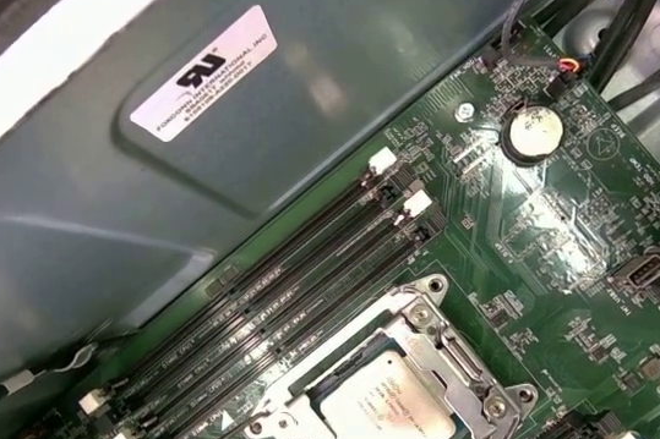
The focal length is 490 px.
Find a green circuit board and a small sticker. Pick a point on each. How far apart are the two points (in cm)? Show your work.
Green circuit board: pixel (532, 247), depth ~ 19.0 cm
Small sticker: pixel (246, 43), depth ~ 8.9 cm
Offset in the image plane ~ 10.0 cm
Depth offset = 19.0 - 8.9 = 10.1 cm
Total distance = sqrt(offset in the image plane**2 + depth offset**2) = sqrt(10.0**2 + 10.1**2) = 14.2 cm
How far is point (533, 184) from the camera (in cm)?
19.0
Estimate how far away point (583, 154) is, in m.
0.188
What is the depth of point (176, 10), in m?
0.070
